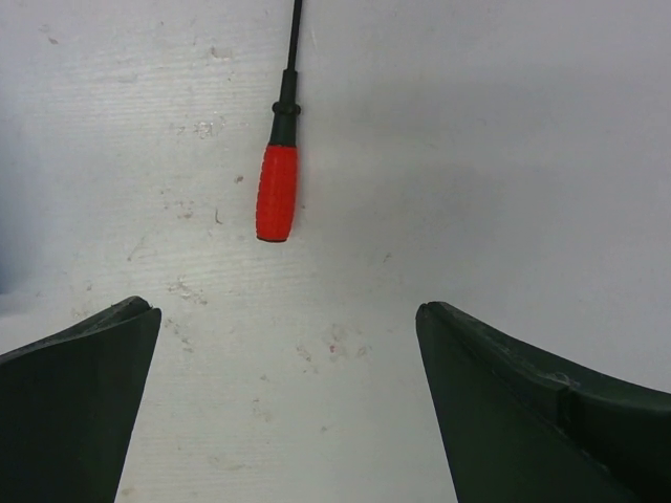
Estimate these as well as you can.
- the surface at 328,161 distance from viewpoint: 27.7 centimeters.
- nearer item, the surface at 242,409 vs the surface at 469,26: The surface at 469,26.
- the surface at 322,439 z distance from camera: 33.7 centimeters.
